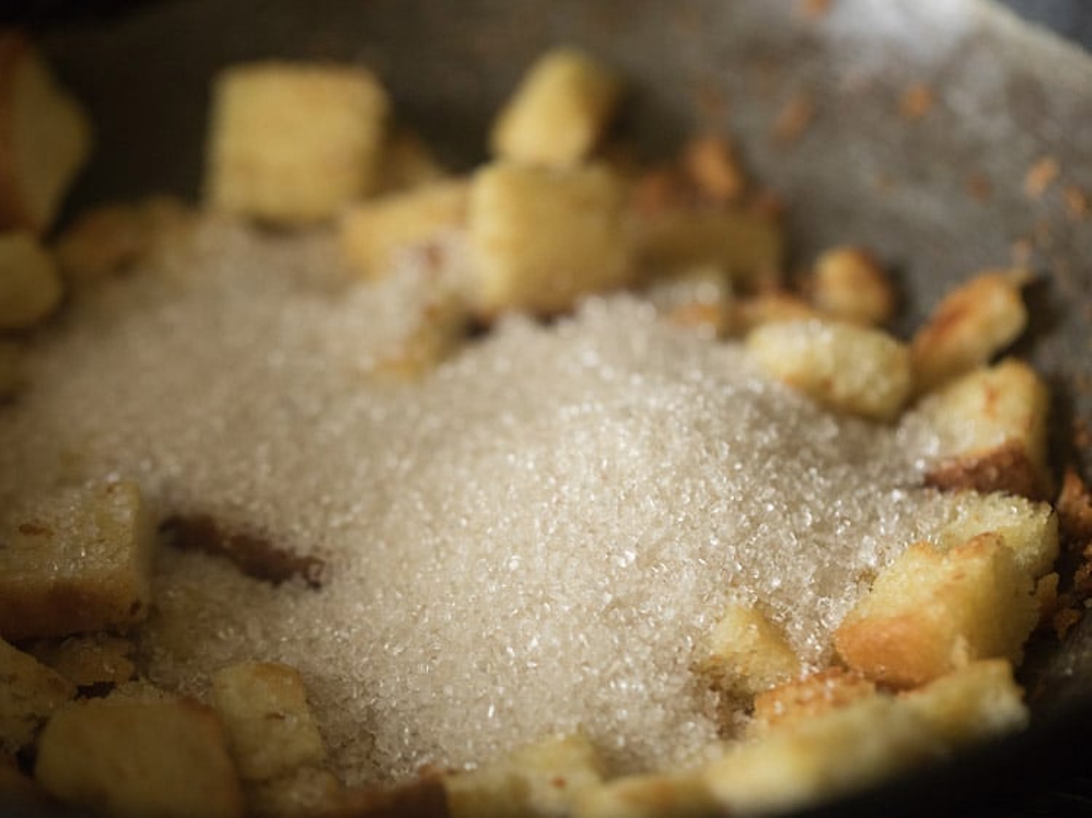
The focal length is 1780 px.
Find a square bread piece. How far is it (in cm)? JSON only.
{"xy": [939, 613], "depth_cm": 14.5}
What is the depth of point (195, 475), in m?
0.181
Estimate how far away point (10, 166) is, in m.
0.197
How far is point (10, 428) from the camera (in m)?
0.186
